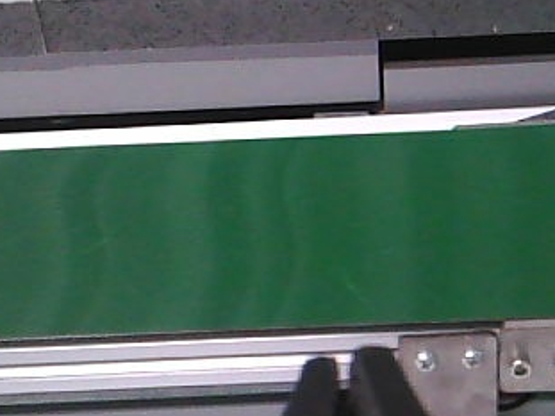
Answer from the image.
1. Does point column 170, row 4 or point column 441, row 307 sit farther from the camera?
point column 170, row 4
2. Looking at this photo, what's the depth of point column 141, row 295?
326 mm
3. Depth comparison between point column 257, row 34 and point column 486, row 356: which is farther?
point column 257, row 34
4. How far apart are point column 141, row 295 and point column 170, row 4 in real space, point to point?
300 mm
5. What distance is point column 427, row 263 from the camera at?
326 mm
6. What's the range from the camera to point column 404, row 163?
396 mm
7. Could you work out the distance between point column 404, row 163 and point column 257, row 34?
221 mm
